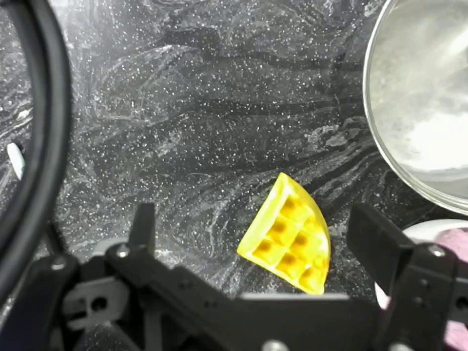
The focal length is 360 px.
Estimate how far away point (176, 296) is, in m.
0.087
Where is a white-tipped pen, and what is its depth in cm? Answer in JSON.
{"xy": [15, 159], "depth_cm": 34.6}
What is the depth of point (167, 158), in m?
0.340
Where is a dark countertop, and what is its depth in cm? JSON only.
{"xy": [185, 131], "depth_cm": 33.4}
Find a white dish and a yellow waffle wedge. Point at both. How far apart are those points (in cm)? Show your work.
White dish: pixel (424, 231), depth ≈ 30.1 cm
Yellow waffle wedge: pixel (295, 239), depth ≈ 30.4 cm
Offset across the image ≈ 10.8 cm
Depth offset = 30.4 - 30.1 = 0.3 cm
Distance = sqrt(offset across the image^2 + depth offset^2) = sqrt(10.8^2 + 0.3^2) = 10.8 cm
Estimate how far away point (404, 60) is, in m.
0.297
